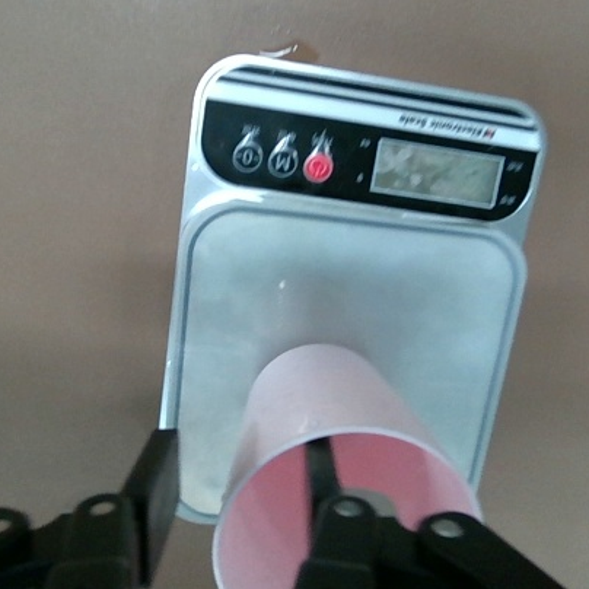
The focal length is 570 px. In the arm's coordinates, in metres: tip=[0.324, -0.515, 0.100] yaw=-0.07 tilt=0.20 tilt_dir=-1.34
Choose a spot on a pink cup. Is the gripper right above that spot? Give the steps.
Pink cup: pixel (318, 391)
Spot straight below the gripper: (240, 464)
Offset right in the picture: about 0.025 m
Offset up in the picture: about 0.013 m
Picture right, in the arm's axes = (cos(yaw), sin(yaw)) = (cos(-0.07), sin(-0.07)) = (0.998, -0.070)
Picture up, in the arm's axes = (-sin(yaw), cos(yaw)) = (0.070, 0.998)
Move = offset right * picture right + offset up * picture up = 0.025 * (0.998, -0.070) + 0.013 * (0.070, 0.998) = (0.026, 0.011) m
New position = tip + move = (0.324, -0.515) + (0.026, 0.011) = (0.350, -0.504) m
Length of the move = sqrt(0.026^2 + 0.011^2) = 0.028 m
Lined up (within 0.02 m)? 0.028 >= 0.02, so no
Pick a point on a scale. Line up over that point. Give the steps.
Scale: pixel (356, 212)
Spot straight below the gripper: (240, 464)
Offset right in the picture: about 0.049 m
Offset up in the picture: about 0.056 m
Picture right, in the arm's axes = (cos(yaw), sin(yaw)) = (cos(-0.07), sin(-0.07)) = (0.998, -0.070)
Picture up, in the arm's axes = (-sin(yaw), cos(yaw)) = (0.070, 0.998)
Move = offset right * picture right + offset up * picture up = 0.049 * (0.998, -0.070) + 0.056 * (0.070, 0.998) = (0.053, 0.052) m
New position = tip + move = (0.324, -0.515) + (0.053, 0.052) = (0.377, -0.463) m
Length of the move = sqrt(0.053^2 + 0.052^2) = 0.074 m
Already lined up (within 0.02 m)? 0.074 >= 0.02, so no
